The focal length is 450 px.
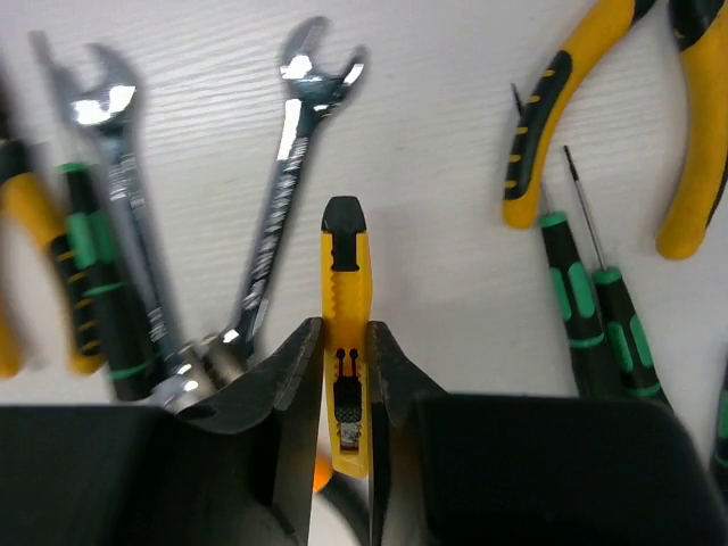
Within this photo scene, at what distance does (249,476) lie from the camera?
0.057 meters

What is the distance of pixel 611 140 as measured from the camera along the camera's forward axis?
6.22 inches

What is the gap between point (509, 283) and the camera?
6.89 inches

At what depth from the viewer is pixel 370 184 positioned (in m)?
0.169

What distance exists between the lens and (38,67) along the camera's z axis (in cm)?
16.7

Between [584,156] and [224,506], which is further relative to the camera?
[584,156]

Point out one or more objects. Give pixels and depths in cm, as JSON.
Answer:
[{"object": "yellow cutter", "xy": [344, 256], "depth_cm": 13.5}, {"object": "wrench", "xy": [290, 171], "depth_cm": 16.9}]

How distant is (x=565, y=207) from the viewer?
16.5cm

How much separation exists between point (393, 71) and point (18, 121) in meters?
0.147

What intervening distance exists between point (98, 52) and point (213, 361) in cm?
12.7

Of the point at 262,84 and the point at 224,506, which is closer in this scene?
the point at 224,506

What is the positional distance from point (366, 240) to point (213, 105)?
84 millimetres

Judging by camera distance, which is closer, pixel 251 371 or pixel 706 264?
pixel 251 371

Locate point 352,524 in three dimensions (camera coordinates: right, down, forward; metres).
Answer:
(-0.003, 0.110, 0.198)

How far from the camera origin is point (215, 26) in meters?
0.158

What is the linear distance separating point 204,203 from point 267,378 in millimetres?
105

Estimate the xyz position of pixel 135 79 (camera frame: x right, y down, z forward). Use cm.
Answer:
(-8.4, -7.5, 16.5)

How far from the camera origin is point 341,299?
0.457ft
